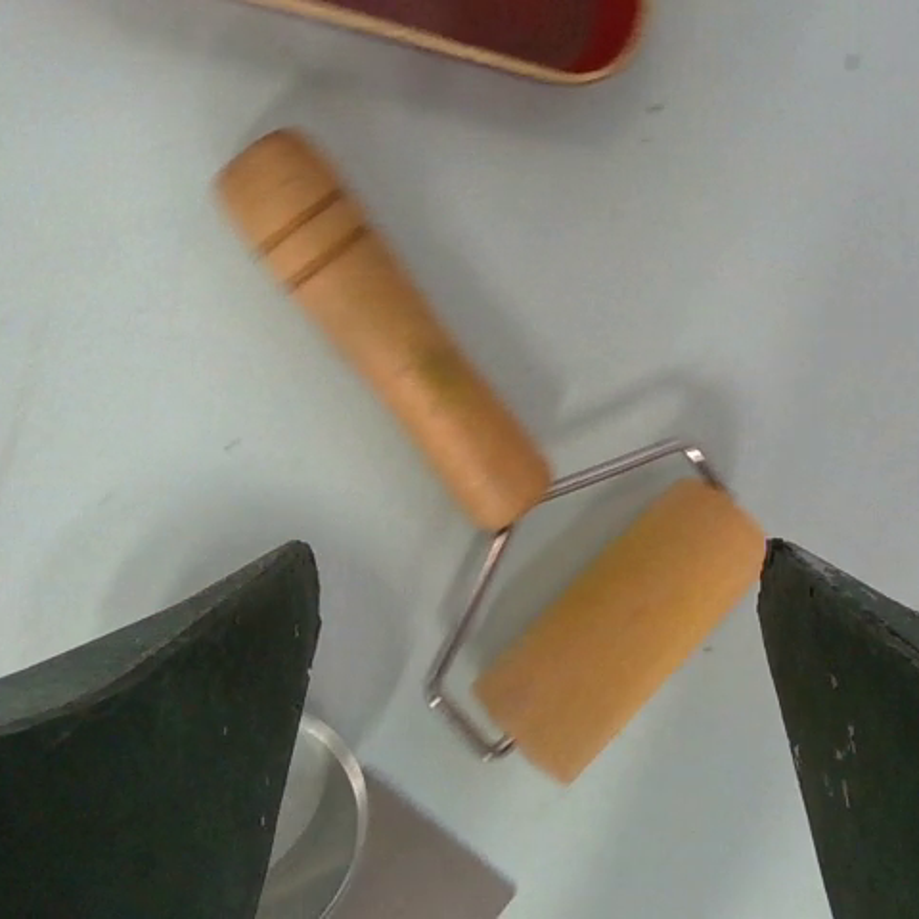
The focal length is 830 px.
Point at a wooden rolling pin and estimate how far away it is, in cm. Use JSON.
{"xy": [311, 238], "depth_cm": 19.9}
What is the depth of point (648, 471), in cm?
27.8
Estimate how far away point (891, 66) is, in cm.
31.3
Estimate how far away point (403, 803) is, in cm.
24.6
